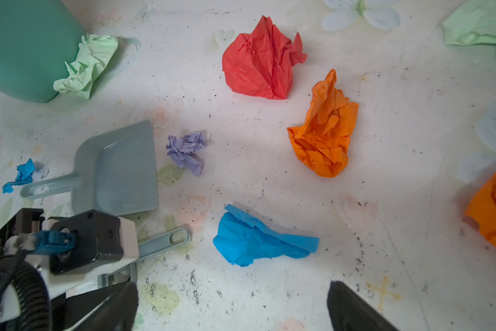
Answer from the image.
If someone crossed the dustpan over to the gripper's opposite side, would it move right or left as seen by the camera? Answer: Right
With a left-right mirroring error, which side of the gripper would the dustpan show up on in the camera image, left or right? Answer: Right
